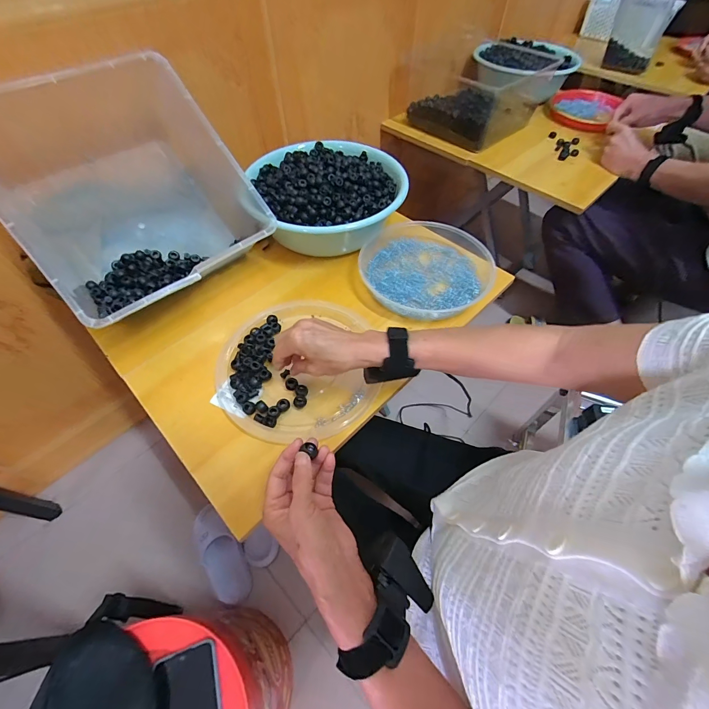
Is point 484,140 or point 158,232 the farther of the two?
point 484,140

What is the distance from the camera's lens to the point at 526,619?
19.0cm

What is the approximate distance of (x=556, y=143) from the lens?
34.13 inches

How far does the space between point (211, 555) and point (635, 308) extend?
3.999ft

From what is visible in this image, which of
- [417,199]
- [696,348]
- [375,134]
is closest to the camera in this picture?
[696,348]

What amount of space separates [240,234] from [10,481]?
2.620 feet

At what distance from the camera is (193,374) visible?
515 millimetres

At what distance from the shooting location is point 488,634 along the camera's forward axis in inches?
8.43

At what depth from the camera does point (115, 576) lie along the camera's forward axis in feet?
2.392

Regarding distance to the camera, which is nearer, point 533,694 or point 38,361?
point 533,694

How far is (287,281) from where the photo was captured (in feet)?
2.049

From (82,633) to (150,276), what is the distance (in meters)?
0.498

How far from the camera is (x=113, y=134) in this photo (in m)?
0.540

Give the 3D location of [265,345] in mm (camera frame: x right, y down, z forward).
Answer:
(-134, -14, 514)

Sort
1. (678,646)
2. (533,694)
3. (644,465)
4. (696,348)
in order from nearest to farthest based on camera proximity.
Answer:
(678,646) → (533,694) → (644,465) → (696,348)

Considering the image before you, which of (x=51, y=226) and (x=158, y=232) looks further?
(x=158, y=232)

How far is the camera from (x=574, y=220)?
2.765 ft

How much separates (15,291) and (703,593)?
89.3 centimetres

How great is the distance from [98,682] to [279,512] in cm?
35.4

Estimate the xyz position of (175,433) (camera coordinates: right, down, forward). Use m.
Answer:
(-0.237, 0.105, 0.453)

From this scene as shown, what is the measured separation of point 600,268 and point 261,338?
88.6 cm

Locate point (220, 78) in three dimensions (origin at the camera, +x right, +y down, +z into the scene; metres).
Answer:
(-0.237, -0.487, 0.604)

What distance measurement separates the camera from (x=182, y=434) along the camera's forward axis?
45.3 cm
